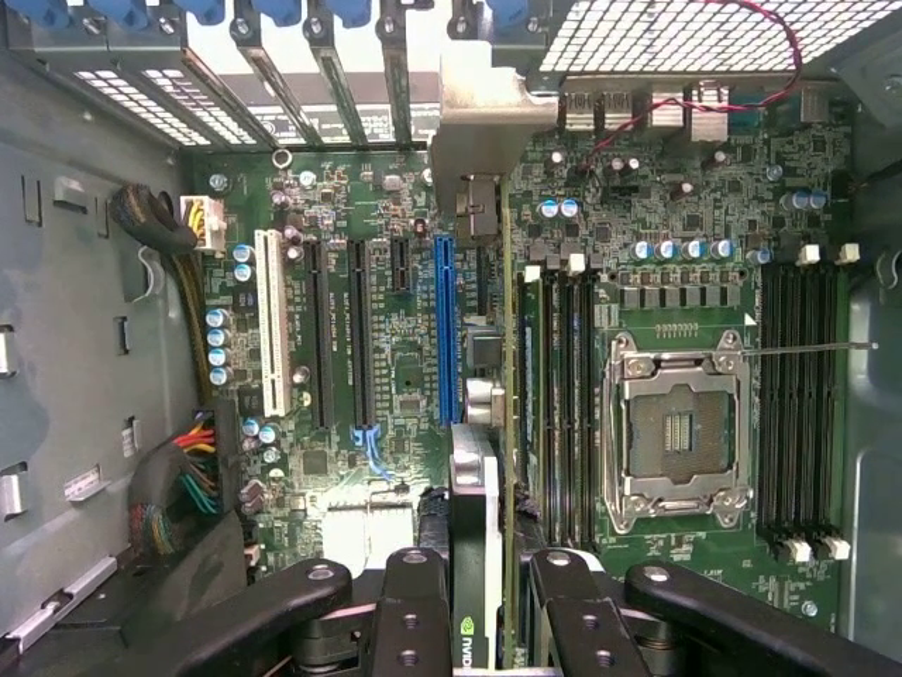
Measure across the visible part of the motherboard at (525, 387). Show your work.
Real size ≈ 30.6 cm
Endpoints: (239, 408), (845, 365)
Size in the image = √((845 − 239)² + (408 − 365)²) = 608 px
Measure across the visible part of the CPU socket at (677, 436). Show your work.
Real size ≈ 8.3 cm
Endpoints: (677, 351), (677, 514)
Size in the image = 514 − 351 = 163 px
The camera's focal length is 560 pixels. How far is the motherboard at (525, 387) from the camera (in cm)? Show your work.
Distance = focal length × real size ÷ size in the image = 560 × 30.6 ÷ 608 = 28.2 cm
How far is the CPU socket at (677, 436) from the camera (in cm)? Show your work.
Distance = focal length × real size ÷ size in the image = 560 × 8.3 ÷ 163 = 28.5 cm
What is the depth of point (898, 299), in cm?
25.7
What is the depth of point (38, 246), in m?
0.16
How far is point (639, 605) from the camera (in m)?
0.10
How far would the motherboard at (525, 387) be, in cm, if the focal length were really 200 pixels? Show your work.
Distance = focal length × real size ÷ size in the image = 200 × 30.6 ÷ 608 = 10.1 cm
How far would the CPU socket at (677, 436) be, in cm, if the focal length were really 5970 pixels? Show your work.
Distance = focal length × real size ÷ size in the image = 5970 × 8.3 ÷ 163 = 304.0 cm
